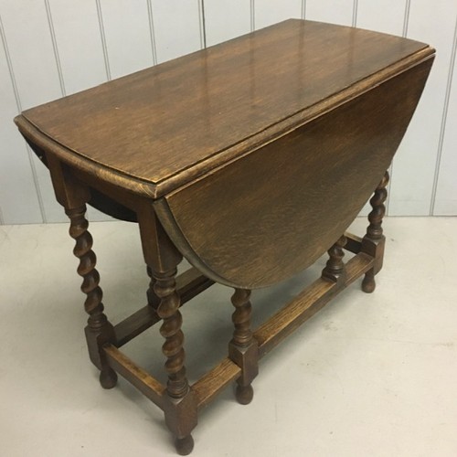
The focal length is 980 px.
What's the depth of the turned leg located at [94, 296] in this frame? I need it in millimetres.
2578
